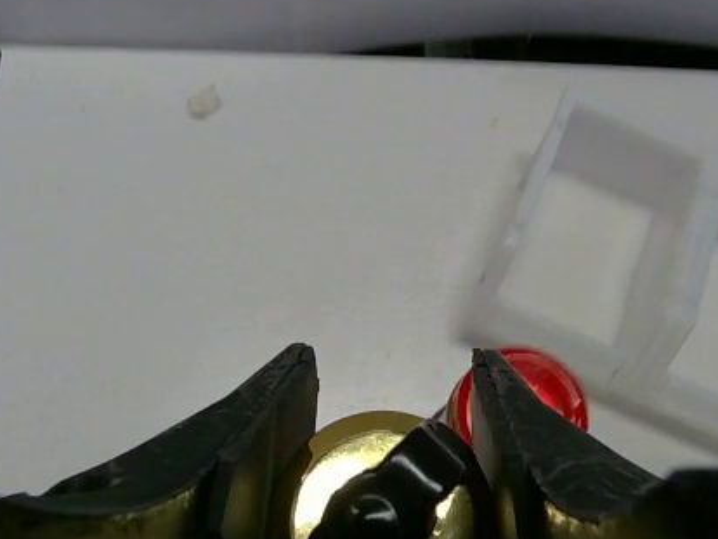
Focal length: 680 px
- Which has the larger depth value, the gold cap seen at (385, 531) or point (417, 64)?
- point (417, 64)
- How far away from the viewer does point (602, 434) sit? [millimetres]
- 455 millimetres
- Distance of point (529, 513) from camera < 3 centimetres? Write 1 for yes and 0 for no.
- 0
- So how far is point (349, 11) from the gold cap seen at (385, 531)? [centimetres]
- 53.7 centimetres
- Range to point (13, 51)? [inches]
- 21.8 inches
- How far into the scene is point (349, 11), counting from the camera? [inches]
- 22.3 inches
